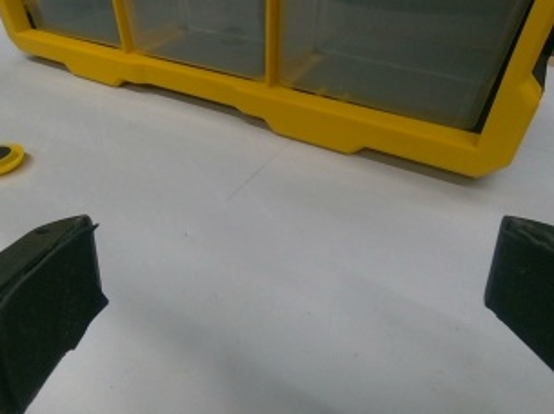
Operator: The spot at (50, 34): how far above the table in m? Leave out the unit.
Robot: 0.025
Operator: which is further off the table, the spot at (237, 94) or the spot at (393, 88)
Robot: spot at (393, 88)
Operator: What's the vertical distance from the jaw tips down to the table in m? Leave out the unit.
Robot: 0.047
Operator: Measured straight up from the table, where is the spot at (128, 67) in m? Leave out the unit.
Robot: 0.019
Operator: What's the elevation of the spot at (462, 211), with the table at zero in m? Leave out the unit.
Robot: 0.000
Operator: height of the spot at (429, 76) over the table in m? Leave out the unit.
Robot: 0.049
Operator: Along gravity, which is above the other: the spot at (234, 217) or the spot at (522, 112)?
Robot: spot at (522, 112)
